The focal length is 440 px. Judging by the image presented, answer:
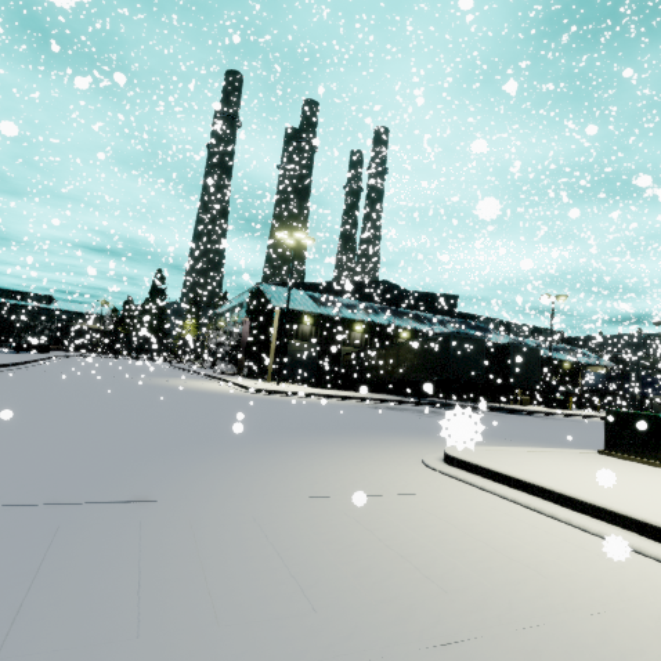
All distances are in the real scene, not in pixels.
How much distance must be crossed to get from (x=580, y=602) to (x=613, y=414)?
27.1 ft

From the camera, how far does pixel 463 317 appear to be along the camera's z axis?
1793 inches

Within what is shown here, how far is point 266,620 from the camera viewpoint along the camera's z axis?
109 inches

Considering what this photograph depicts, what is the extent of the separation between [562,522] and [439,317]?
3909 centimetres

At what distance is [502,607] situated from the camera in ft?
10.3

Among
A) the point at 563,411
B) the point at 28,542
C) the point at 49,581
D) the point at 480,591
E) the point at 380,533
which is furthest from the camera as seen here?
the point at 563,411

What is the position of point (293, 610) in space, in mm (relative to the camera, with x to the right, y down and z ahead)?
(-226, 1824, 2901)

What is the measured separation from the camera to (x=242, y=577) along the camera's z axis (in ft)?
10.8

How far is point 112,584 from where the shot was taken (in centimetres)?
304

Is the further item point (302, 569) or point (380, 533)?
point (380, 533)

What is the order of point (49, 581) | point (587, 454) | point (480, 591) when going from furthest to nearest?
point (587, 454)
point (480, 591)
point (49, 581)

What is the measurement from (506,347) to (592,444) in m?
14.1

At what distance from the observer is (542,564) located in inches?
154

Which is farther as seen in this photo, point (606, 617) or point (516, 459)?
point (516, 459)

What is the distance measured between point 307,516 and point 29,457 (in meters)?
4.12

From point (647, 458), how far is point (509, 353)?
63.4 ft

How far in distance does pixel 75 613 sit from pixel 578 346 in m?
70.1

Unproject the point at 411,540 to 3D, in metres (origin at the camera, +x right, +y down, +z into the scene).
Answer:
(0.81, 2.06, 4.31)

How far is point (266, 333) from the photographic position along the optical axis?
123ft

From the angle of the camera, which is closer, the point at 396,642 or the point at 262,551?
the point at 396,642

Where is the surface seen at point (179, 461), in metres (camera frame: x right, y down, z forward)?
(-2.23, 1.96, 6.76)

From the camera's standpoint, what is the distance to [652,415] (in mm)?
9233

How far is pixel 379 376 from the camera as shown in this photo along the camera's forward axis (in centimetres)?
3314
